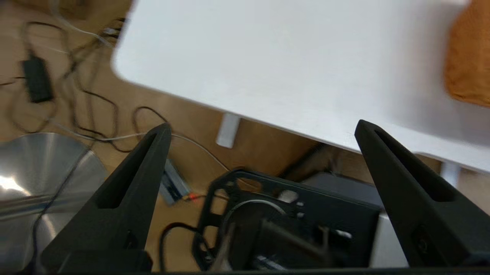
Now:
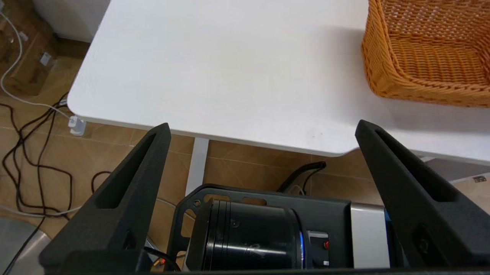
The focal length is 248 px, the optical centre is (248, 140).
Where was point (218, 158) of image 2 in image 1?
hidden
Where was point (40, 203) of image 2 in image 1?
[90, 127]
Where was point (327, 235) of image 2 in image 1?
[351, 236]
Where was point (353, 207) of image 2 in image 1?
[381, 215]
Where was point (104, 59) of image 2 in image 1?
[151, 15]
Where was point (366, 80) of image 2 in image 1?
[442, 75]
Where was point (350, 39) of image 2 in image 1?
[440, 17]
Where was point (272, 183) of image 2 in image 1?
[304, 145]
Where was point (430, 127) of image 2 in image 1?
out of view
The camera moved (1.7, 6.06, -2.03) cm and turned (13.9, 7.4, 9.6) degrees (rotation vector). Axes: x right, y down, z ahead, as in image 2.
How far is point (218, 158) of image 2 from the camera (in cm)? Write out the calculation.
Match in image 1: hidden, so can't triangulate
Depth by eye ≈ 104.4 cm
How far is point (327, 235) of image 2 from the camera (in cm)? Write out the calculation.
Match in image 1: (351, 236)
Lens distortion: small
Corrected for the turn = (351, 236) rotated by (-13.9, -7.4, -9.6) degrees = (346, 288)
Disparity in y = 288 - 235 = 53 px
Pixels from centre = 288 - 140 = 148 px
Depth = (focal length × move down - pixels from centre × move ahead) / disparity = (248 × 6.06 - 148 × (-2.03)) / 53 = (1502.88 - (-300.44)) / 53 = 1803.32 / 53 = 34.0 cm
